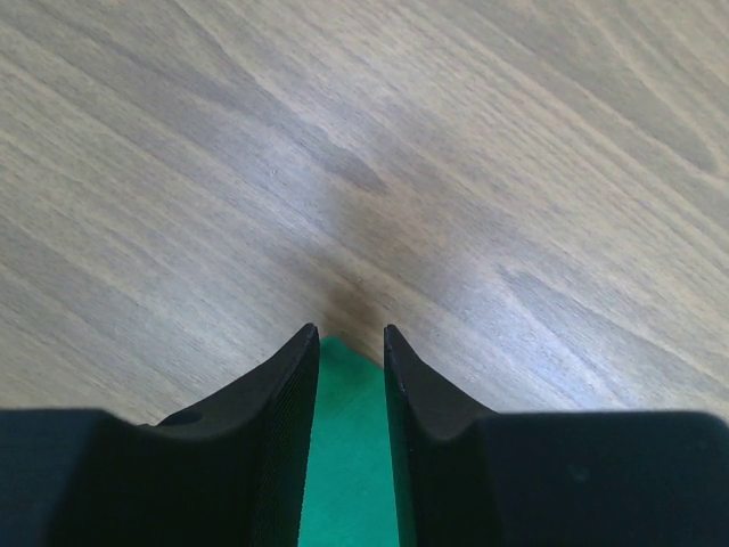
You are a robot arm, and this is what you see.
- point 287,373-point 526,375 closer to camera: Point 287,373.
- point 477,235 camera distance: 157 mm.
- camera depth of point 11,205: 155 mm.
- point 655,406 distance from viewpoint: 169 mm.
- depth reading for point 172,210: 156 mm.
